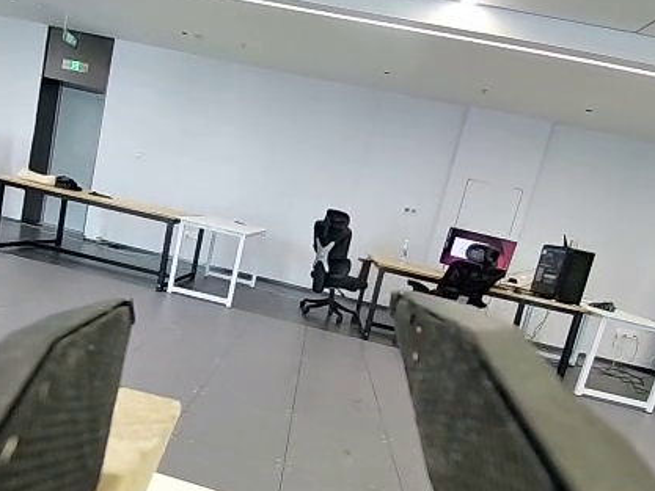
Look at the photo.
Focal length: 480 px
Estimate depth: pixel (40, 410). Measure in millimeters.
Roughly 61 millimeters.

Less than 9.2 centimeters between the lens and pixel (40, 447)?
Yes.

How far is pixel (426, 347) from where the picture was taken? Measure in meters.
Roughly 0.086 meters.

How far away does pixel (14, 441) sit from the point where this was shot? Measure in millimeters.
Roughly 56 millimeters.

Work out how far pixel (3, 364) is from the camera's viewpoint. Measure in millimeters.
Roughly 62 millimeters.

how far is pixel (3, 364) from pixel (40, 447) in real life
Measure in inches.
Roughly 0.5 inches.

